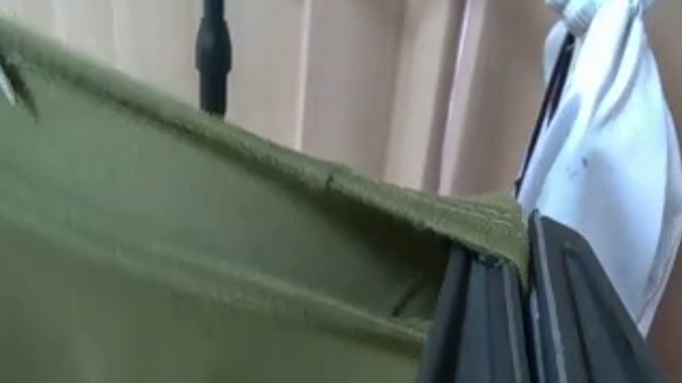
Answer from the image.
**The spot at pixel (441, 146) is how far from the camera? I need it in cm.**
87.1

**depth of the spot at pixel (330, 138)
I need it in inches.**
36.2

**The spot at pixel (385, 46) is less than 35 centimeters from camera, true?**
Nope

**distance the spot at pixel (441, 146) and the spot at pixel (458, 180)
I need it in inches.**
1.9

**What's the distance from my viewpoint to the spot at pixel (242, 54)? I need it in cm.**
99.8

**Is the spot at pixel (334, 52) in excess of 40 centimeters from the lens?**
Yep

